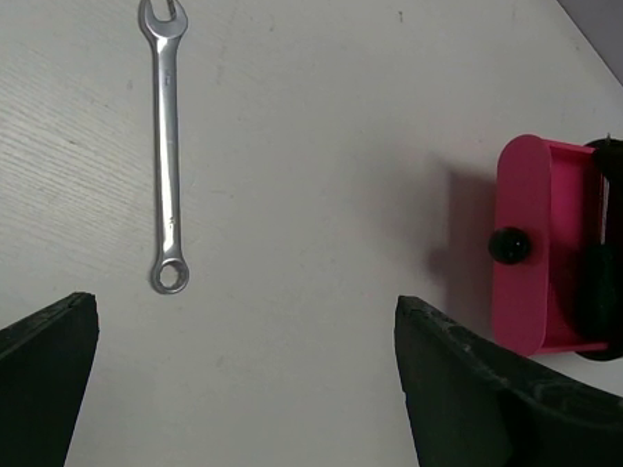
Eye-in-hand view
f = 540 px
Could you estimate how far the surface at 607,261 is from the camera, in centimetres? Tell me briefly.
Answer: Looks like 48.6 centimetres.
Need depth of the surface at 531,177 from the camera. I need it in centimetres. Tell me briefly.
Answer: Looks like 45.3 centimetres.
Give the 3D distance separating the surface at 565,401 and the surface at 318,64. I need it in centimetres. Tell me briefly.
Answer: About 37.7 centimetres, straight-line.
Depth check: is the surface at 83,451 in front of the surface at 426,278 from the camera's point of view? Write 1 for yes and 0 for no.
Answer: 1
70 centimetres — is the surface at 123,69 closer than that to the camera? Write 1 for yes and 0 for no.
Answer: 1
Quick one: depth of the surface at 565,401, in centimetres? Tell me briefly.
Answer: About 7.9 centimetres.
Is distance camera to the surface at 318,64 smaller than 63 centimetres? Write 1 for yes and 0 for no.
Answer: 1
